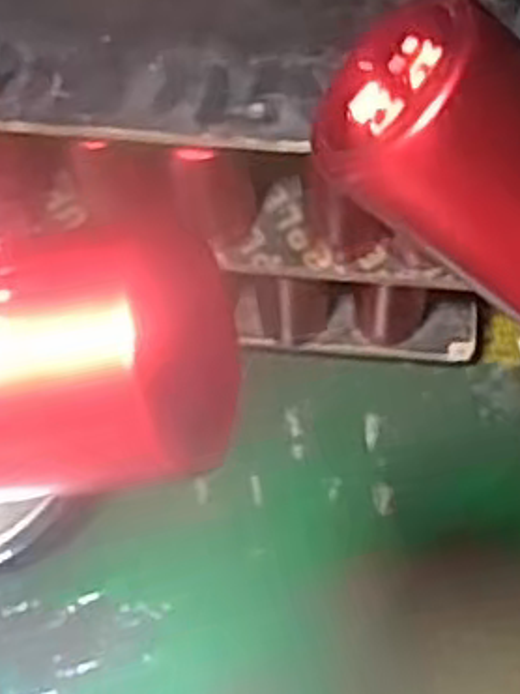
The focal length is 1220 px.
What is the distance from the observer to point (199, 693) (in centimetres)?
141.7

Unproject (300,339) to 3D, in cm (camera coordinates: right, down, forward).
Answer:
(4.8, -0.9, 144.3)

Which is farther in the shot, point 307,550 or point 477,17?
point 307,550

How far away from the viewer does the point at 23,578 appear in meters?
1.45

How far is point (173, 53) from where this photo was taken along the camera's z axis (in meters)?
1.06

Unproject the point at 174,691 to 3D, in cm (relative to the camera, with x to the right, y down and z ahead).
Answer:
(-9.3, 38.3, 141.7)

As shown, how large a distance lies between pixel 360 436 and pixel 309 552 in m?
0.18

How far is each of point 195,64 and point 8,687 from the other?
750 millimetres

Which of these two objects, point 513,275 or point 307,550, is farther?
point 307,550

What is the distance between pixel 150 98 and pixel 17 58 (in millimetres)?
128

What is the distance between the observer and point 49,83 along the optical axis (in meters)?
1.06

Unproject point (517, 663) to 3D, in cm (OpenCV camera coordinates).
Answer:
(28.8, 35.2, 137.3)

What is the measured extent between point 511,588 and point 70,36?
0.79m

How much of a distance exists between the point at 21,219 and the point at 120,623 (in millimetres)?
477

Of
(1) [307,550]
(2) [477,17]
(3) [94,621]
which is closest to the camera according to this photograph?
(2) [477,17]

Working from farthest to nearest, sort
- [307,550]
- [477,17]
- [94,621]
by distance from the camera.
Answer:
[307,550] > [94,621] > [477,17]

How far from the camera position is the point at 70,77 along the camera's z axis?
3.492ft

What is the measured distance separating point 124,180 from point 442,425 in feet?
1.96

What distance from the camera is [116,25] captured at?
42.73 inches

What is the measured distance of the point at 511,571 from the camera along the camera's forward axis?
1.44 metres

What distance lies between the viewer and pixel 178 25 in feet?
3.52

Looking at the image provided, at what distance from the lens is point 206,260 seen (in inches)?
48.72
